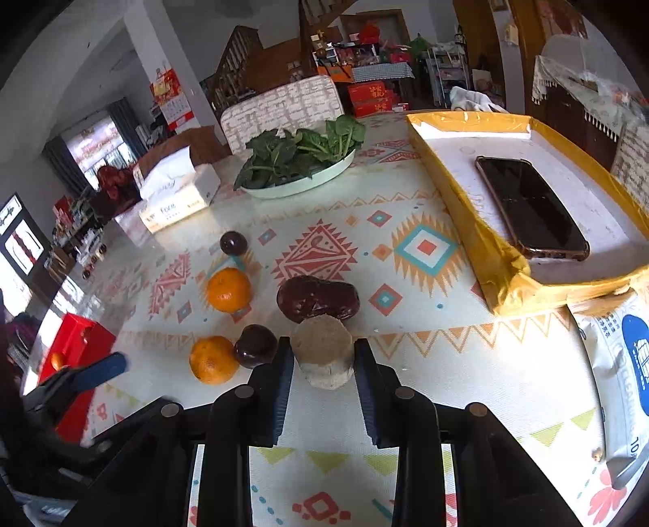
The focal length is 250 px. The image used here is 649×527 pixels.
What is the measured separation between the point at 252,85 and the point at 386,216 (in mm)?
4051

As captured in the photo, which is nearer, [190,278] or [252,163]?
[190,278]

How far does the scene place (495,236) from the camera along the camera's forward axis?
11.0 centimetres

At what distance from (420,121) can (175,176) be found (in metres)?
0.40

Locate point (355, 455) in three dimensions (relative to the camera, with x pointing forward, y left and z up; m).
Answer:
(0.104, -0.018, -0.090)

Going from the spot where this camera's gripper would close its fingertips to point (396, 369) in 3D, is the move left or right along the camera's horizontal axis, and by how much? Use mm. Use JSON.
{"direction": "right", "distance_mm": 42}

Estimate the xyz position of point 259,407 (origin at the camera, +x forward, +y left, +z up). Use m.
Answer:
(0.073, 0.020, -0.042)

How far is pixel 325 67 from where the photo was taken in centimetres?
171.8

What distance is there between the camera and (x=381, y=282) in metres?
0.17

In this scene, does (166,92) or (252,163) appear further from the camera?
(166,92)

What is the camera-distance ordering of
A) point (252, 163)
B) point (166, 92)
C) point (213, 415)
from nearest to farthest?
point (213, 415) < point (252, 163) < point (166, 92)

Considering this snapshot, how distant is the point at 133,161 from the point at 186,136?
20.252ft

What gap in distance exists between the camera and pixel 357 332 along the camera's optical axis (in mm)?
152

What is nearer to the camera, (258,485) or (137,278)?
(258,485)

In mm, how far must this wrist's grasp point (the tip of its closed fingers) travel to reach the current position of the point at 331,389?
27

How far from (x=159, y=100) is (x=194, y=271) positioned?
2793 millimetres

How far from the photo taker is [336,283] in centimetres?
15.2

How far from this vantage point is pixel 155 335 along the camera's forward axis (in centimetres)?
20.7

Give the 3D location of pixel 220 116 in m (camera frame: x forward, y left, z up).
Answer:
(2.360, 1.206, 1.981)

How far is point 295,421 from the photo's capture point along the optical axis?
125 mm

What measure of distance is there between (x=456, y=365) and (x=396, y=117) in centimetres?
49.4

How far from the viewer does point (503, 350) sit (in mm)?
111

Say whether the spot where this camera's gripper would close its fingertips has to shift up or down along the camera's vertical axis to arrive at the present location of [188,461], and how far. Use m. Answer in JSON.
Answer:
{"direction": "down", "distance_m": 0.017}

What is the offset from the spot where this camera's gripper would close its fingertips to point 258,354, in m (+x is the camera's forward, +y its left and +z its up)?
(0.011, 0.038, -0.008)

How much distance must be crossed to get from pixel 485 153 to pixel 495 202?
12.1 cm

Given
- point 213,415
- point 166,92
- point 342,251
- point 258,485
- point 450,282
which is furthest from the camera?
point 166,92

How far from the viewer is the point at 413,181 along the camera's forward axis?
0.24 metres
